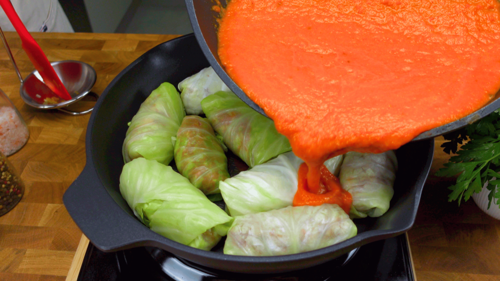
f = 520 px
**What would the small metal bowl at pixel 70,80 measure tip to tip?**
3.6 in.

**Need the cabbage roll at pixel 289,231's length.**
I'd put the cabbage roll at pixel 289,231 at 4.0 in.

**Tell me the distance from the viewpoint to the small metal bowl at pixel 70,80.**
Estimated at 24.4 in.

